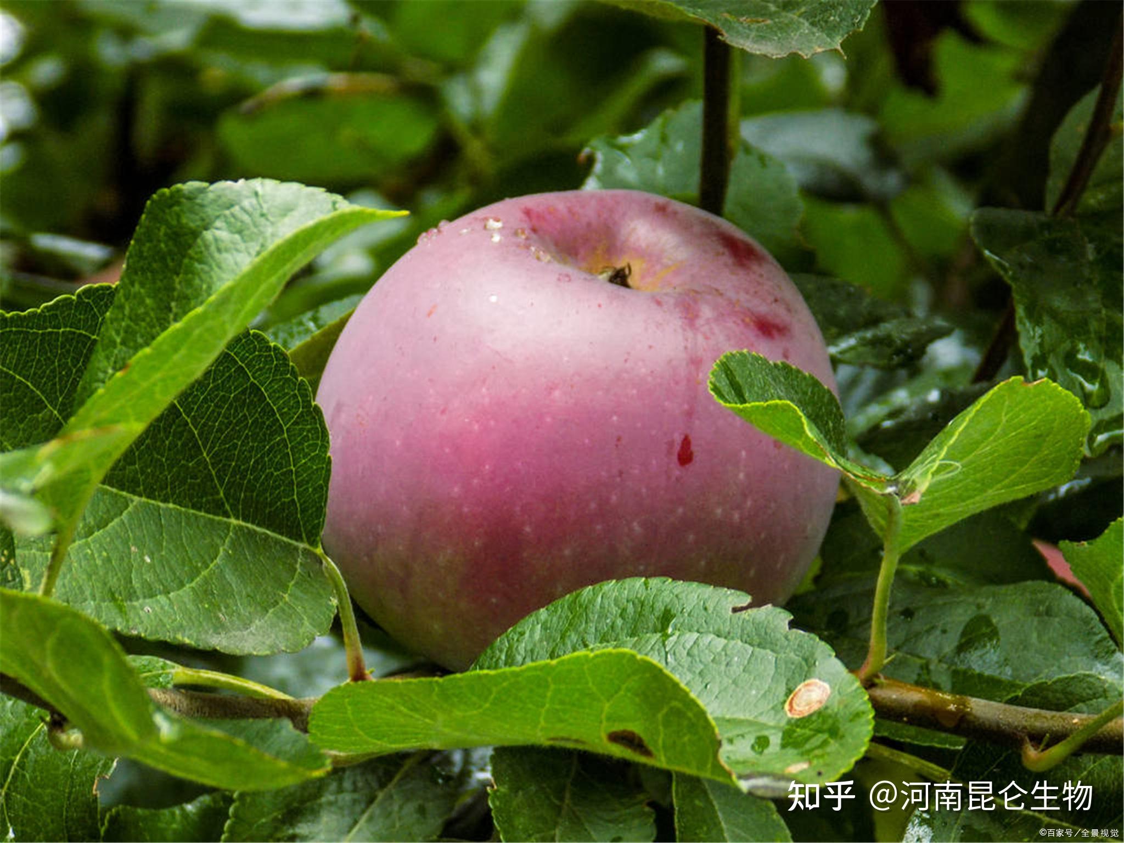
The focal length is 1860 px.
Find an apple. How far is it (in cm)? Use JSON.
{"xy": [565, 419], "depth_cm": 26.8}
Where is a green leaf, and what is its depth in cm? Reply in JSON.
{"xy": [528, 714], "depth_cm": 23.9}
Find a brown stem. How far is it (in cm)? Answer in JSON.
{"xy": [715, 123], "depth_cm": 33.3}
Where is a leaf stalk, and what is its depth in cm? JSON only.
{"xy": [882, 594], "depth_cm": 26.1}
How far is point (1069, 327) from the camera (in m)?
0.31
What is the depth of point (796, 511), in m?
0.28
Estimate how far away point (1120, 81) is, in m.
0.34
